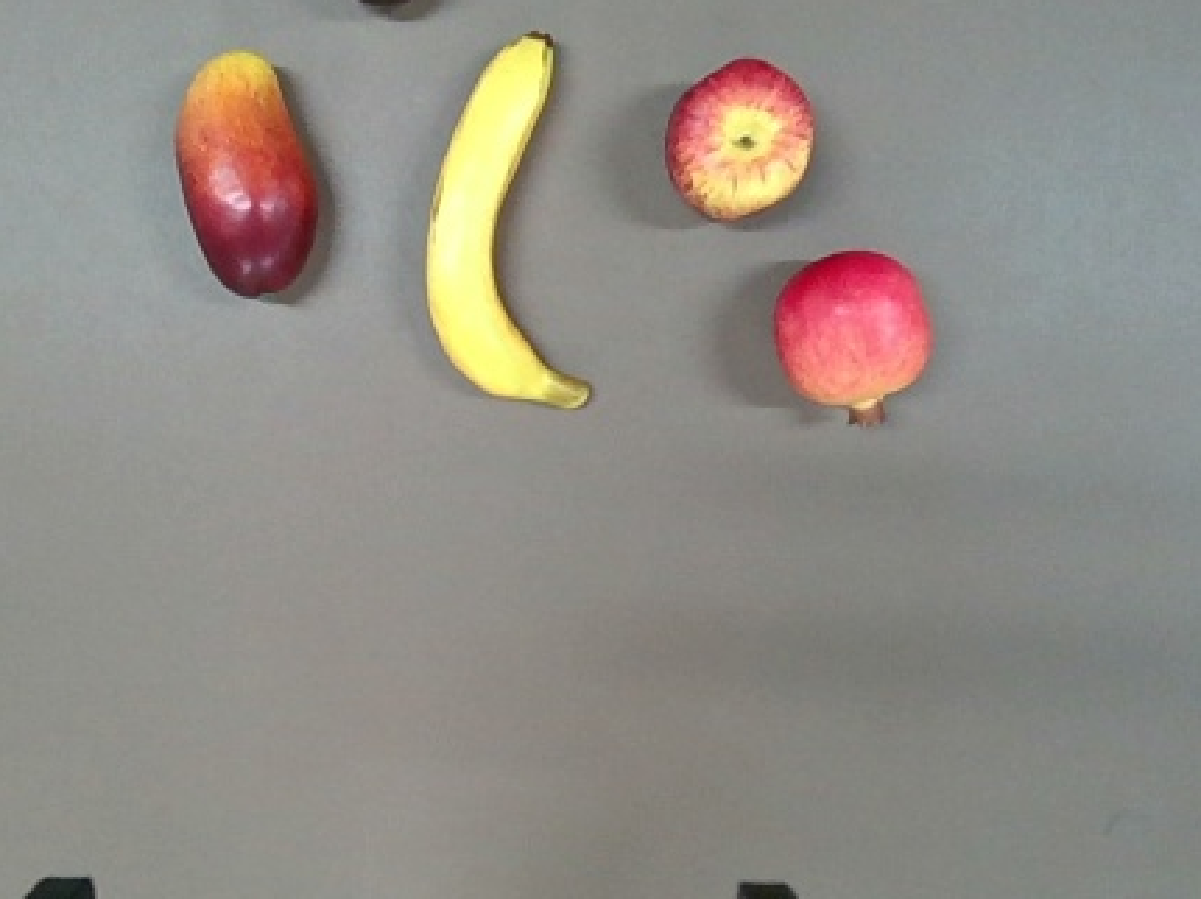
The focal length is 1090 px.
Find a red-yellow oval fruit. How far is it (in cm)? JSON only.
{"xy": [241, 157], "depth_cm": 53.7}
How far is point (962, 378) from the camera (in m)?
0.59
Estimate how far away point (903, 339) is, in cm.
51.8
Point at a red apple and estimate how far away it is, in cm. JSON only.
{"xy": [738, 127], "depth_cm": 51.0}
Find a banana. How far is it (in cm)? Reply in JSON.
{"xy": [484, 344], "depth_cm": 56.6}
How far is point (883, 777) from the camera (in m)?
0.63
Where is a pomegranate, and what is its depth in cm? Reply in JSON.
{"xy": [850, 316], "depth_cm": 51.8}
